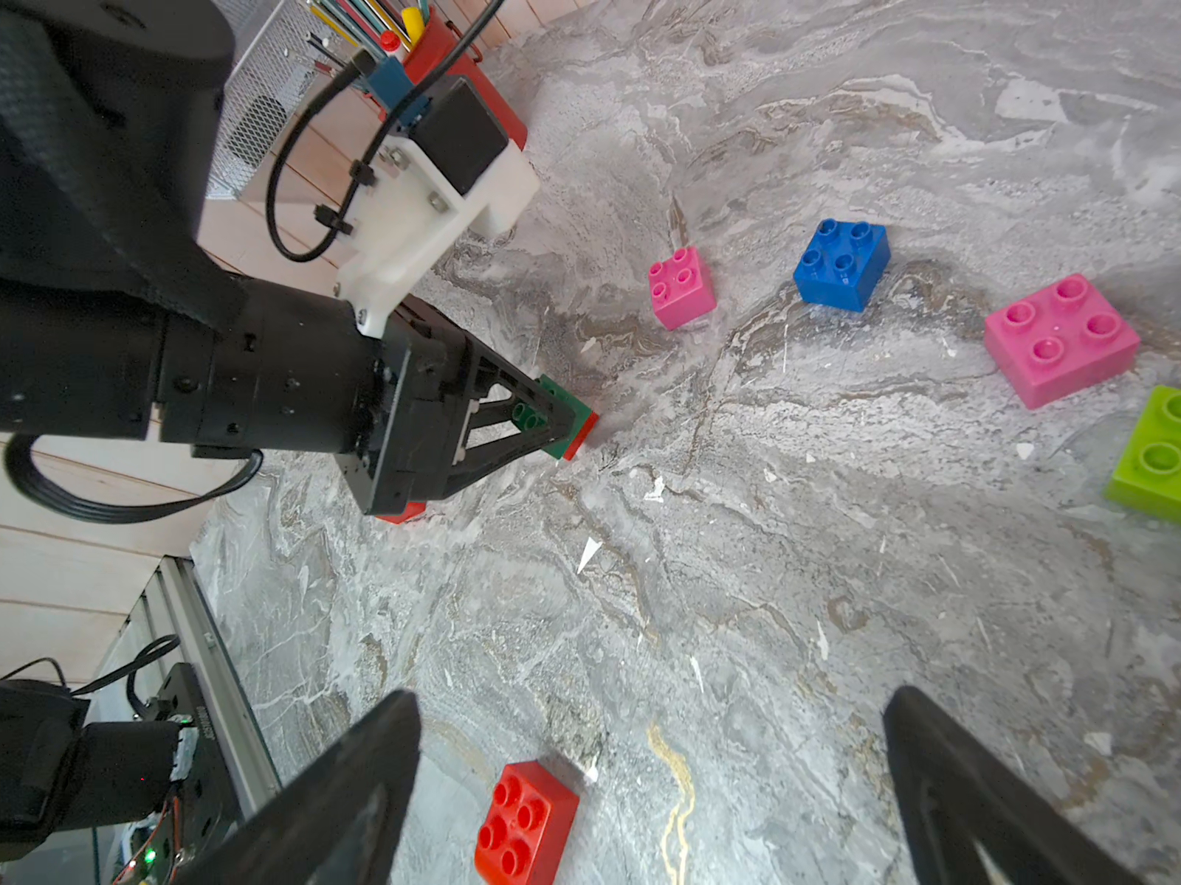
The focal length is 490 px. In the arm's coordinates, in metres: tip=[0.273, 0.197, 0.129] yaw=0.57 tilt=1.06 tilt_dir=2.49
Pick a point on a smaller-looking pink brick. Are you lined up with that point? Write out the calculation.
Smaller-looking pink brick: pixel (681, 287)
Spot straight below the gripper: (825, 724)
Error right in the picture: about -0.043 m
Error up in the picture: about 0.202 m
Picture right, in the arm's axes = (cos(yaw), sin(yaw)) = (cos(0.57), sin(0.57)) = (0.842, 0.540)
Picture up, in the arm's axes = (-sin(yaw), cos(yaw)) = (-0.540, 0.842)
Move = error right * picture right + error up * picture up = -0.043 * (0.842, 0.540) + 0.202 * (-0.540, 0.842) = (-0.145, 0.147) m
New position = tip + move = (0.273, 0.197) + (-0.145, 0.147) = (0.128, 0.344) m
Length of the move = sqrt((-0.145)^2 + 0.147^2) = 0.206 m
Lined up (within 0.02 m)? 0.206 >= 0.02, so no
